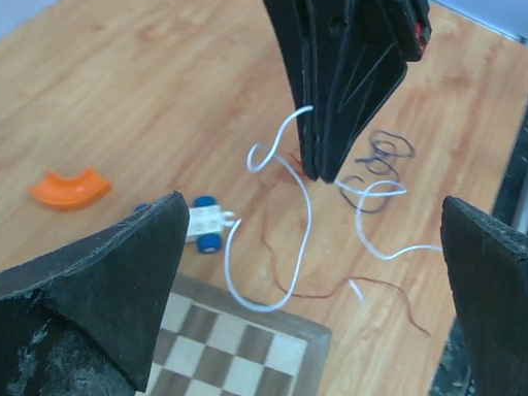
Prompt: Does the chessboard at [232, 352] lie on the left-hand or right-hand side of the gripper?
Response: Left

Prompt: Forward distance along the approach axis, fingertips to the chessboard?
Response: About 3.9 centimetres

